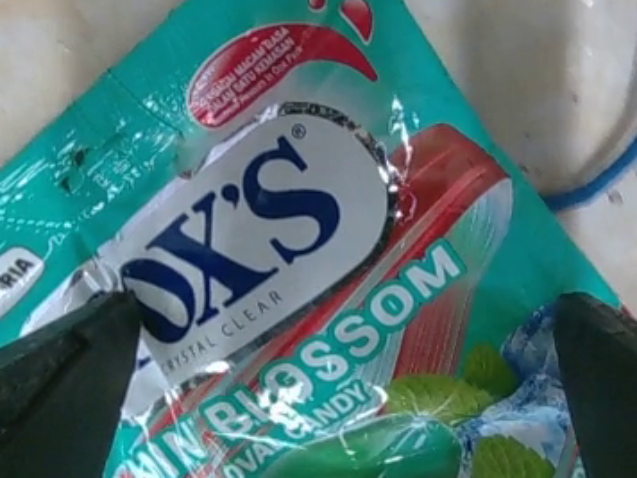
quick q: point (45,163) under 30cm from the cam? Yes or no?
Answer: Yes.
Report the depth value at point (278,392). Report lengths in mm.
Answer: 142mm.
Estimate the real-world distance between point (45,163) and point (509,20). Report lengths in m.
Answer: 0.096m.
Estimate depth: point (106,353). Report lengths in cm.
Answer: 13.5cm.
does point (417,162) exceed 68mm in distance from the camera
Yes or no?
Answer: Yes.
